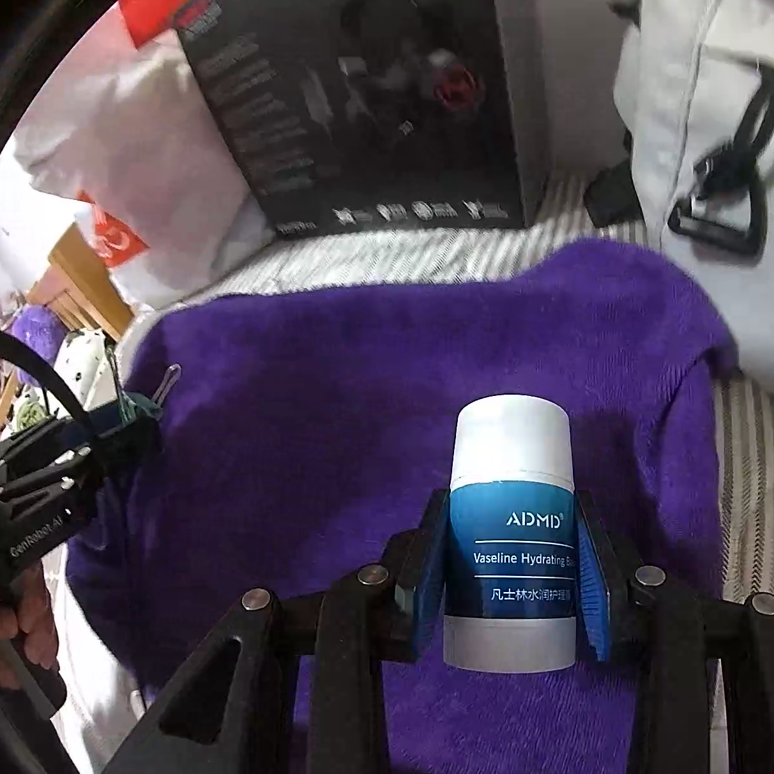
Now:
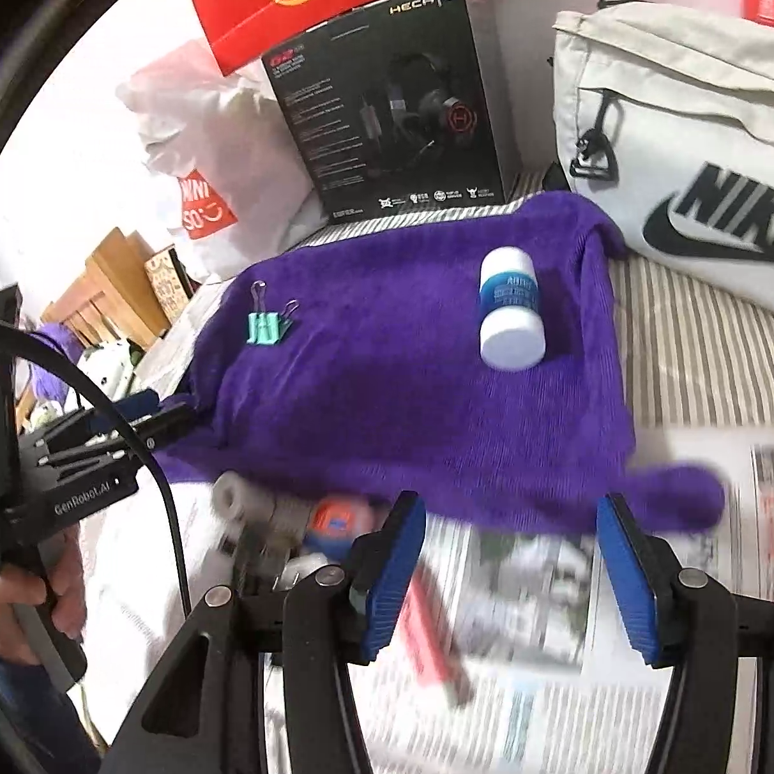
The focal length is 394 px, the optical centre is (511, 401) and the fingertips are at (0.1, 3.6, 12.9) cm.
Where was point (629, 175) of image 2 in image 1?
out of view
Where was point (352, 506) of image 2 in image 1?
out of view
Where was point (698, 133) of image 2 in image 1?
out of view
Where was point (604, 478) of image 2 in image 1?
out of view
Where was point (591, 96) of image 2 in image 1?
[725, 73]
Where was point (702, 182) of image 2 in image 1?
out of view
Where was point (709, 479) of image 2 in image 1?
out of view
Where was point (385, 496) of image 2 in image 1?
out of view
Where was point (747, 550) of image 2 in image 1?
out of view
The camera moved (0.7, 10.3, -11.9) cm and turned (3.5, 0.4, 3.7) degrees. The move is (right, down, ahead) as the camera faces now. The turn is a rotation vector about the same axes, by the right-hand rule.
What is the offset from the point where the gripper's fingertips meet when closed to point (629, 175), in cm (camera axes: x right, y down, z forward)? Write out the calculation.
Same point in image 1: out of view, so can't triangulate
Depth ≈ 21.9 cm
Right of the camera ≈ 7.7 cm
Down from the camera ≈ -14.7 cm
Offset = (right, down, depth) − fingertips = (7.7, -14.7, 21.9) − (0.1, 3.6, 12.9) = (7.6, -18.3, 9.0) cm
Would closing now pinch that exact spot? no
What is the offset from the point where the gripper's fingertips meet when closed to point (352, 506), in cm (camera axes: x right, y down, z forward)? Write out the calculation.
Same point in image 1: out of view, so can't triangulate
Depth ≈ 18.0 cm
Right of the camera ≈ -8.0 cm
Down from the camera ≈ 5.2 cm
Offset = (right, down, depth) − fingertips = (-8.0, 5.2, 18.0) − (0.1, 3.6, 12.9) = (-8.1, 1.6, 5.1) cm
Would closing now pinch that exact spot? no
